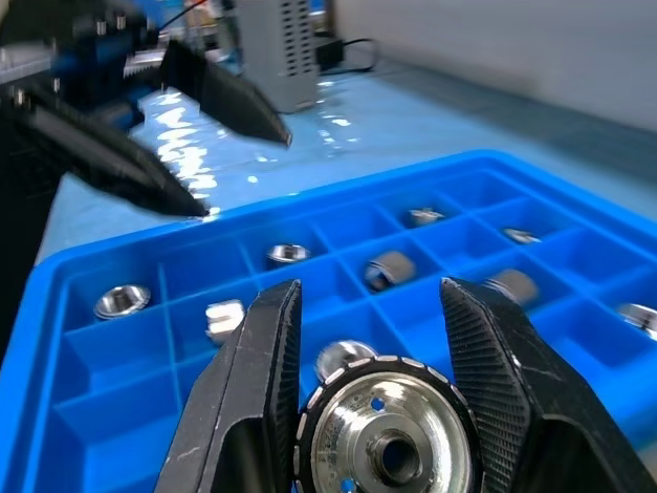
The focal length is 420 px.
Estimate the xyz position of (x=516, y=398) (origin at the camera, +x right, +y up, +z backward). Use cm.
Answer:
(2.9, -2.3, -6.3)

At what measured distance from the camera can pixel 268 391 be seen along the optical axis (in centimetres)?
6.3

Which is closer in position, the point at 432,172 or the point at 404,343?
the point at 404,343

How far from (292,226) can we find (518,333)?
242mm

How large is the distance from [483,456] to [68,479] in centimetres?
17.8

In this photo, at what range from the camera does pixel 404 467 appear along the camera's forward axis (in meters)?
0.074

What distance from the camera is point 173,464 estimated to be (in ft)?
0.180

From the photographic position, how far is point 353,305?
9.27 inches

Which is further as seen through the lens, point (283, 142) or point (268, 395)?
point (283, 142)

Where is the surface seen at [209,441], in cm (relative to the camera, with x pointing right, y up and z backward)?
(-1.7, -2.7, -5.7)

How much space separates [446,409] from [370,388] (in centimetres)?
1.5

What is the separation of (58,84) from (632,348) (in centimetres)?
28.4

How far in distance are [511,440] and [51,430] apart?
189mm

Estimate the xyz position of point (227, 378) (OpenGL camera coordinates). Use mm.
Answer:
(-16, -21, -65)

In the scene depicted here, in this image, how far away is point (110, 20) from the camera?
15.8 cm

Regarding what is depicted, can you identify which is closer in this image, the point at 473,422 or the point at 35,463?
the point at 473,422

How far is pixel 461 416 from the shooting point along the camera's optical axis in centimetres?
7.8

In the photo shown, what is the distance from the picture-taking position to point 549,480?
61 mm

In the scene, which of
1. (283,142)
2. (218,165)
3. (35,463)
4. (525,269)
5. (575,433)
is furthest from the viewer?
(218,165)

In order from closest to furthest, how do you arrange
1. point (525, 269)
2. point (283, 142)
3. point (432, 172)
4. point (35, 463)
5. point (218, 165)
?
point (35, 463) → point (283, 142) → point (525, 269) → point (432, 172) → point (218, 165)

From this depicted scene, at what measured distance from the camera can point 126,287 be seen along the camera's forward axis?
26.7 cm

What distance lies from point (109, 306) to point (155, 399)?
0.274 feet

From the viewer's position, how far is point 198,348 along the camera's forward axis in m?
0.248
